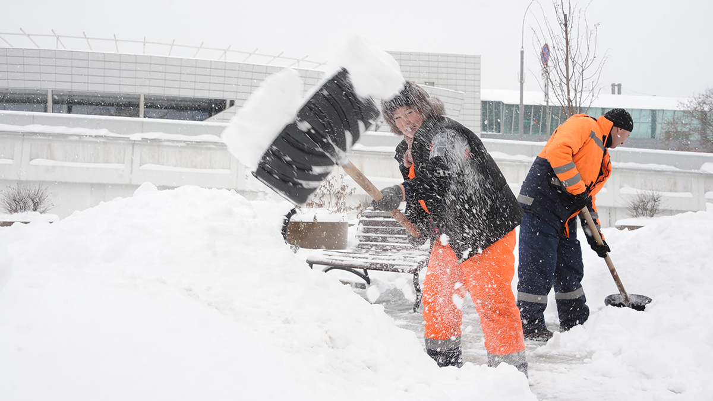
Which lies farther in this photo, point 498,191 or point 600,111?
point 600,111

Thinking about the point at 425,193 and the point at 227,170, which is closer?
the point at 425,193

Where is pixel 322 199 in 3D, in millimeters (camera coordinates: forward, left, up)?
(8219, 624, 22)

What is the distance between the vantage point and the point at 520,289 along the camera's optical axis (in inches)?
129

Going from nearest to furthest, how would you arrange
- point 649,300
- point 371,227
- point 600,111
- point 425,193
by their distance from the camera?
point 425,193, point 649,300, point 371,227, point 600,111

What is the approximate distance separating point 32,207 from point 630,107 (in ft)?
123

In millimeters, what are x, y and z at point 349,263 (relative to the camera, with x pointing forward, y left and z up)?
(3949, 61, -563)

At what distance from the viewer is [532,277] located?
3.20 meters

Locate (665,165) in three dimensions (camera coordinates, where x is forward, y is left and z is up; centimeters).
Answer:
(985, -688, 78)

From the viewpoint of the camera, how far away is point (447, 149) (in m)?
2.07

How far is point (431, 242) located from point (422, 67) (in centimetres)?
2055

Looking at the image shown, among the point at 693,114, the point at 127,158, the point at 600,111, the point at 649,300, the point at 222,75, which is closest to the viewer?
the point at 649,300

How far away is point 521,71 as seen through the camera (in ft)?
51.5

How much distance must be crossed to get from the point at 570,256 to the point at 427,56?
19.9 meters

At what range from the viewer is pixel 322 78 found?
1890 millimetres

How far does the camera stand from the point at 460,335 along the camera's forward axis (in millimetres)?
2270

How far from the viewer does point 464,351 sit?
9.73 feet

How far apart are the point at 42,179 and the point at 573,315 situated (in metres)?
10.4

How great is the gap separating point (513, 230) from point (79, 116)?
1055 cm

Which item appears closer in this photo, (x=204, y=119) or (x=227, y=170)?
(x=227, y=170)

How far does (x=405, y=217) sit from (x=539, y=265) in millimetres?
1307

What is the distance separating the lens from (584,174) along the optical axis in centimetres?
336

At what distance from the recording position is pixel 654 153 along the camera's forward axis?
9930 millimetres
